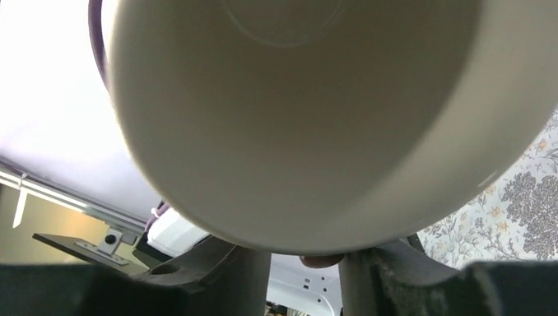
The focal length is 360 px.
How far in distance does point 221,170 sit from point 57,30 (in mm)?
808

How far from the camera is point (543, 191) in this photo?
0.448 meters

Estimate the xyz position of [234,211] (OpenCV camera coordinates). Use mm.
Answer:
(-10, 12, 81)

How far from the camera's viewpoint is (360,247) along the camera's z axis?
0.087 meters

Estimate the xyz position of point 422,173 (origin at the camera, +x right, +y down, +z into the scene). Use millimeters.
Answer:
(34, 4, 81)

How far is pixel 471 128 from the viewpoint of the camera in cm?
7.5

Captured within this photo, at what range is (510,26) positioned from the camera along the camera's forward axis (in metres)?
0.065

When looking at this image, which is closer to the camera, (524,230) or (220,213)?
(220,213)

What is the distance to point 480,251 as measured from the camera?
514 mm

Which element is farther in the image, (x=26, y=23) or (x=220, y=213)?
(x=26, y=23)

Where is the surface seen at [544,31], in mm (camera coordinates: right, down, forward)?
(51, -24, 63)

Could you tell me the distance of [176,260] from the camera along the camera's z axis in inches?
3.11

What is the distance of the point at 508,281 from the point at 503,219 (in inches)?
22.23

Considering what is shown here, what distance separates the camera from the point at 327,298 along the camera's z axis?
52.2 centimetres

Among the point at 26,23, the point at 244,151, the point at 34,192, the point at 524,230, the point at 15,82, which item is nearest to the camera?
the point at 244,151

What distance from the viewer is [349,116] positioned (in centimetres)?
8.8

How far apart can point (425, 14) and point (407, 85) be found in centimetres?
1.6

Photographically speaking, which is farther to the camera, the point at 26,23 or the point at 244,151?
the point at 26,23

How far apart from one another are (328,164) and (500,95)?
1.59 inches

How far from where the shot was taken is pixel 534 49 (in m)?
0.065

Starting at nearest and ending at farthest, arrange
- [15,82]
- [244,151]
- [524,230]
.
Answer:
1. [244,151]
2. [524,230]
3. [15,82]
